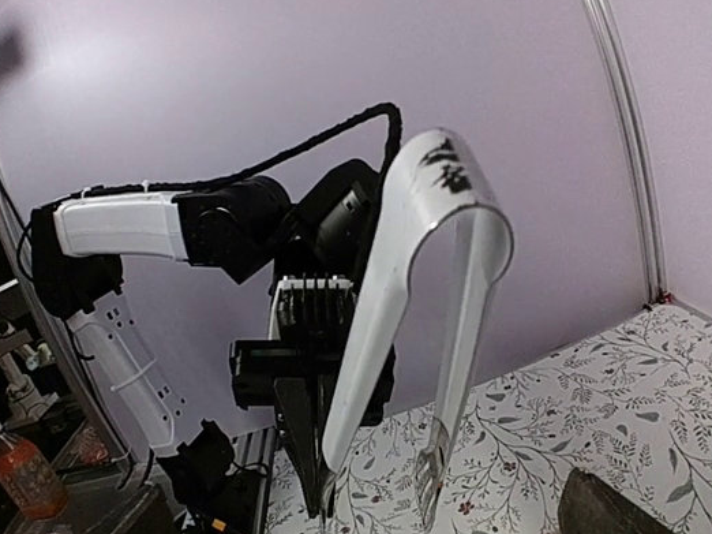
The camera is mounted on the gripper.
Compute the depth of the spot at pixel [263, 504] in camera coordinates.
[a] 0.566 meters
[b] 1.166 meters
[a]
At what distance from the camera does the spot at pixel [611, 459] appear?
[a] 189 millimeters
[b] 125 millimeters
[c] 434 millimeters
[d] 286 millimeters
[c]
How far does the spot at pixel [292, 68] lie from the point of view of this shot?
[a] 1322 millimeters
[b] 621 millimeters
[b]
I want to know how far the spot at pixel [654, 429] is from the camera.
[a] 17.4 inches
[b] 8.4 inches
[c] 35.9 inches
[a]
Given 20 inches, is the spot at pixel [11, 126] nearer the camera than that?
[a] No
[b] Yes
[a]
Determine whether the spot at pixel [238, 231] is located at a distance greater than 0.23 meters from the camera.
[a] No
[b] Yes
[b]
